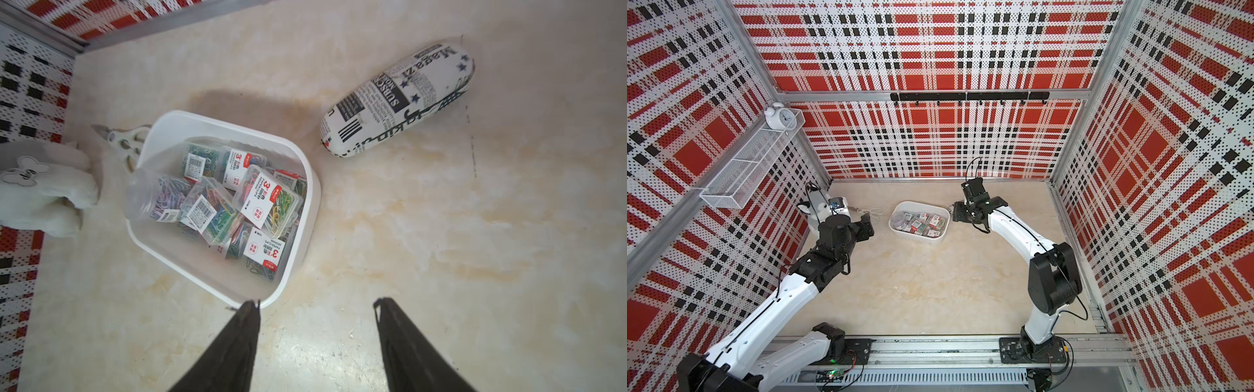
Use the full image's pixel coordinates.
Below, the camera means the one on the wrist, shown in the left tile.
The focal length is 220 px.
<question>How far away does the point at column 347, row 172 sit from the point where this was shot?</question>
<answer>It's about 10.5 in away.</answer>
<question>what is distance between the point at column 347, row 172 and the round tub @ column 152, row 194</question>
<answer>About 9.4 in.</answer>
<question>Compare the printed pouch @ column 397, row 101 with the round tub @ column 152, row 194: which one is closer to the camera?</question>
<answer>Looks like the printed pouch.</answer>
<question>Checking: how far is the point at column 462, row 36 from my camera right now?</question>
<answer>Roughly 9.5 in.</answer>
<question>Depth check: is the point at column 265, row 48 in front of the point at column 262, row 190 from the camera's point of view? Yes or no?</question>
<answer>No</answer>
